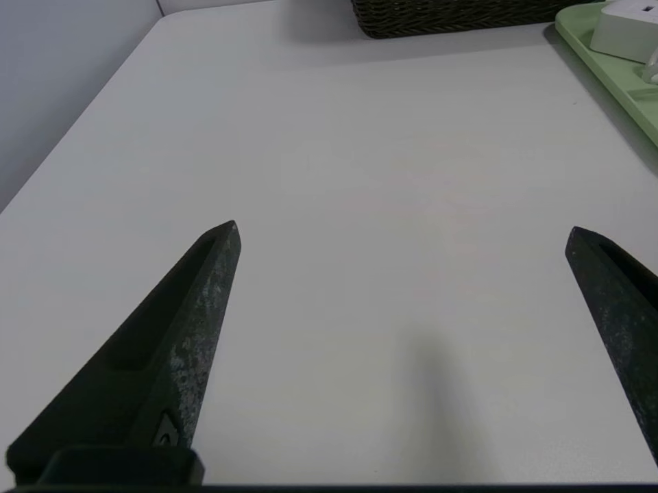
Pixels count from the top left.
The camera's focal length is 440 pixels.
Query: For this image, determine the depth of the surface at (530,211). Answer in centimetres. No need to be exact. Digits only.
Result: 23
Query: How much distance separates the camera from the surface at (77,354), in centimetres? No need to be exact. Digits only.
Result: 22
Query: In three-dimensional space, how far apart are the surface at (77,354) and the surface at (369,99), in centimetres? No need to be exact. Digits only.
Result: 26
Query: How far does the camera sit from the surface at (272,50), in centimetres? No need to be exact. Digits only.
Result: 45
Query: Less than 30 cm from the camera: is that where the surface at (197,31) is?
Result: no
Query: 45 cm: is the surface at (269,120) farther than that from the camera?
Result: no
